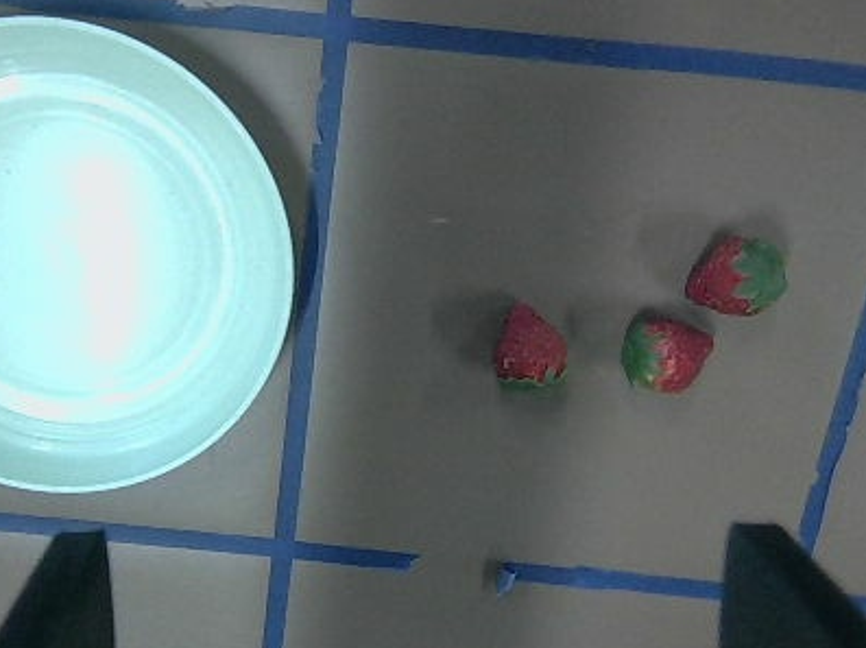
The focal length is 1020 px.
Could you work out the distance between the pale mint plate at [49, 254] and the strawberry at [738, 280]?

27.9 cm

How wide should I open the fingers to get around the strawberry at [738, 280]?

3.5 cm

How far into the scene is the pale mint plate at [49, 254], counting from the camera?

42.6 cm

